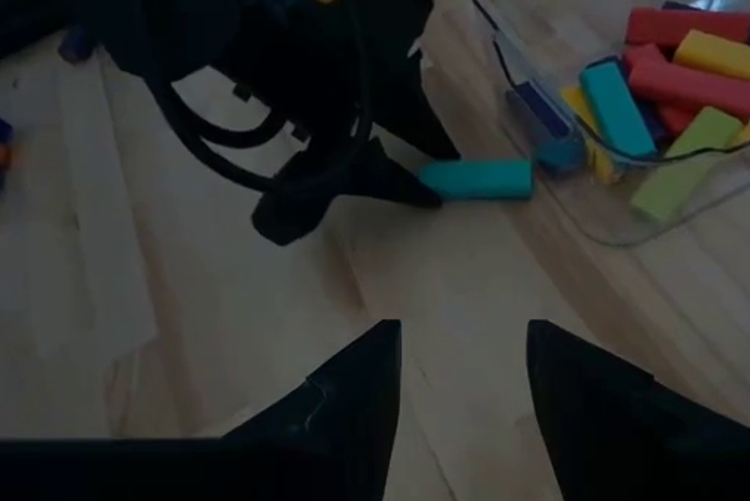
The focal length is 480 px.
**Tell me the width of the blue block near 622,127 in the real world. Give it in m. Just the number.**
0.025

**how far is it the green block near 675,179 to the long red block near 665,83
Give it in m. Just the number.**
0.067

